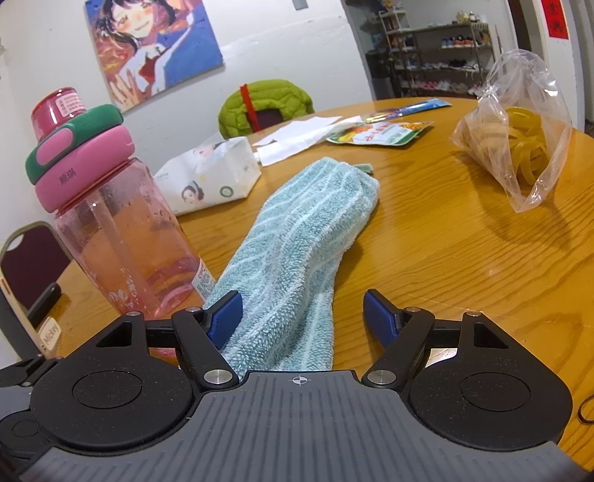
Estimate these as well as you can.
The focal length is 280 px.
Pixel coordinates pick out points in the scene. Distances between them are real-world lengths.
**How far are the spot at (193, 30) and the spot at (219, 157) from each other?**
About 1443 mm, straight-line.

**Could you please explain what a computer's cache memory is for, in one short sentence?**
It keeps frequently used data close to the processor for faster access.

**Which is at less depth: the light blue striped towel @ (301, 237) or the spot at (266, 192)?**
The light blue striped towel @ (301, 237) is nearer.

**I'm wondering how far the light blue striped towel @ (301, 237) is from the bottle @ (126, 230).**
Approximately 98 mm.

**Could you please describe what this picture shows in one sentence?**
A gripper reaches over a wooden table holding a striped towel, a pink bottle, a tissue pack and a clear plastic bag, with a painting and shelves in the background.

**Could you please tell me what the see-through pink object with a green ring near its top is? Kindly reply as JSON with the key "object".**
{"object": "bottle"}

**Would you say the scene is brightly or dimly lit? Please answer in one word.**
Brightly

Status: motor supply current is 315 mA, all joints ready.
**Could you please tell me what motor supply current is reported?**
315 mA

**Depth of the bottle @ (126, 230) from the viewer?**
The depth is 130 mm.

